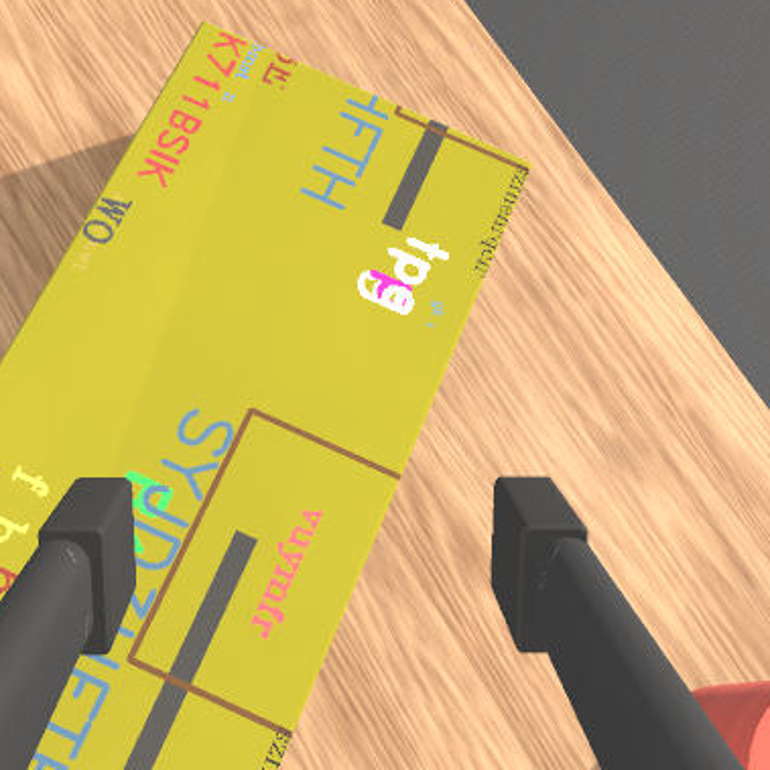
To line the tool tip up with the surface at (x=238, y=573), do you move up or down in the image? down
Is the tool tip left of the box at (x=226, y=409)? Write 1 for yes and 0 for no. 0
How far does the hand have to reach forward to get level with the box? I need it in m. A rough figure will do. 0.10 meters
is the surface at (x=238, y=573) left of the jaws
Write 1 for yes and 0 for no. 1
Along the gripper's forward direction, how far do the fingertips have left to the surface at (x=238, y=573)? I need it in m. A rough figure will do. 0.08 meters
